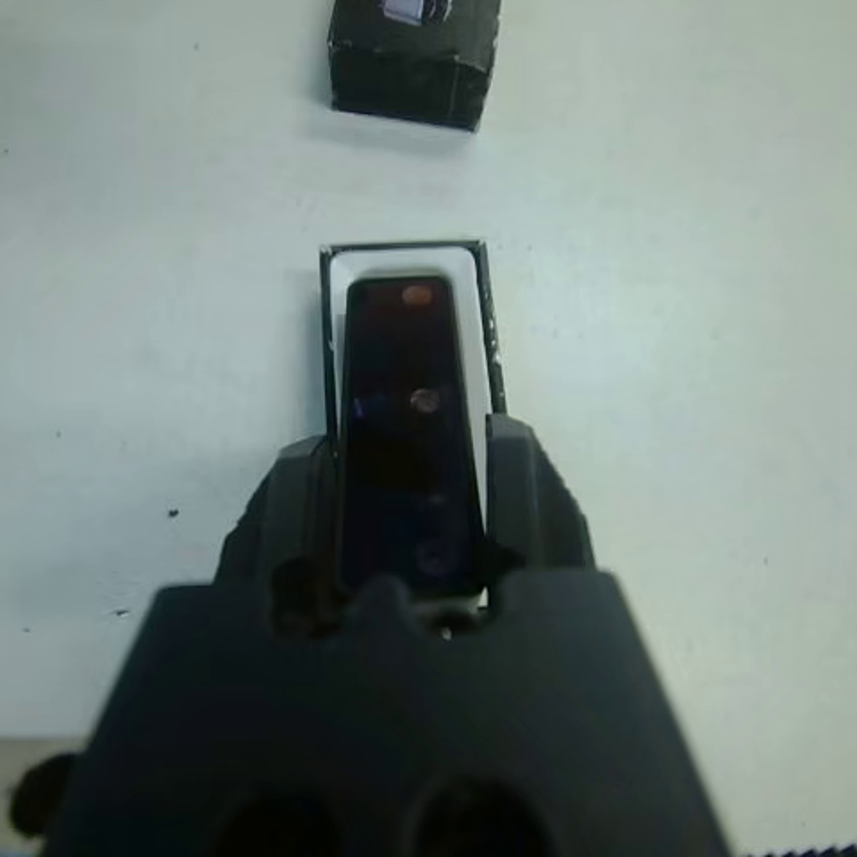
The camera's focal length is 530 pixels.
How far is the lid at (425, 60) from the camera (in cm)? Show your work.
Physical size ≈ 5.3 cm
Edges: (329, 53), (493, 66)
Apparent size = √((493 − 329)² + (66 − 53)²) = 165 px
Depth = focal length × physical size / apparent size = 530 × 5.3 / 165 = 17.0 cm
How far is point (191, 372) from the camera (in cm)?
16.4
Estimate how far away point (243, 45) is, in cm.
19.4
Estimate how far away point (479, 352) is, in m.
0.15
